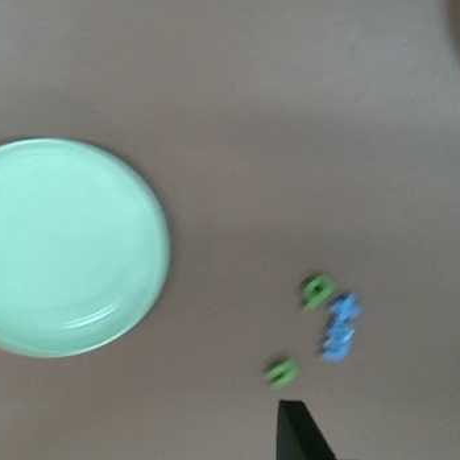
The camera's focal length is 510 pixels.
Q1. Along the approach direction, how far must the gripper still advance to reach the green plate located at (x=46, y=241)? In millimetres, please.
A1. about 301 mm

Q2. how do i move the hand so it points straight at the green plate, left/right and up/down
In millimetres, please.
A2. left 91 mm, up 30 mm

